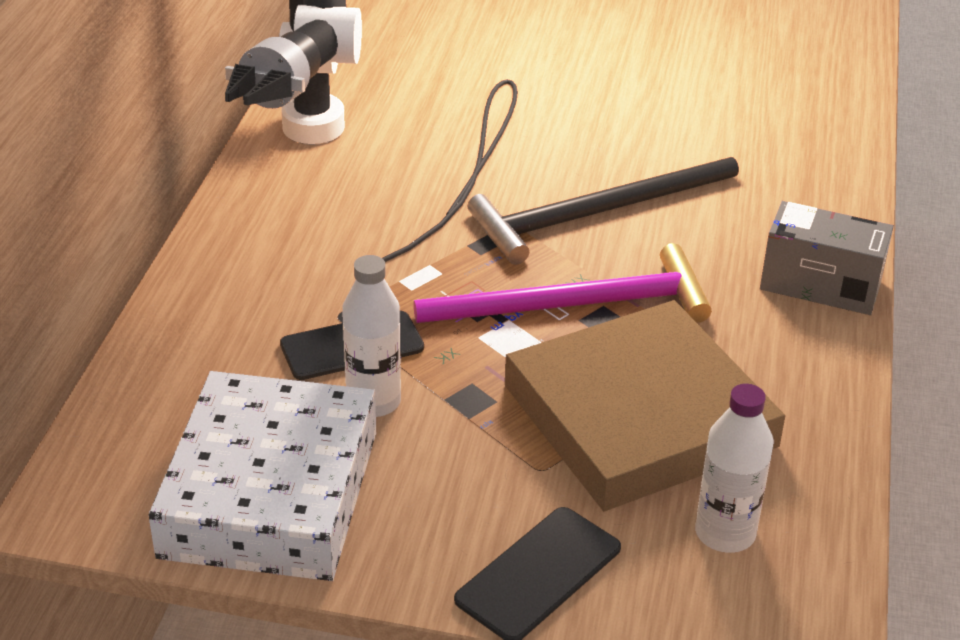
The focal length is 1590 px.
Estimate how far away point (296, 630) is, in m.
2.20
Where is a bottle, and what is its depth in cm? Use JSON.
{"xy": [373, 335], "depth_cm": 153.5}
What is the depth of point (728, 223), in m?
1.87
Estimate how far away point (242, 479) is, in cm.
144.6
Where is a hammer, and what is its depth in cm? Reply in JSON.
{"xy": [578, 294], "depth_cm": 172.8}
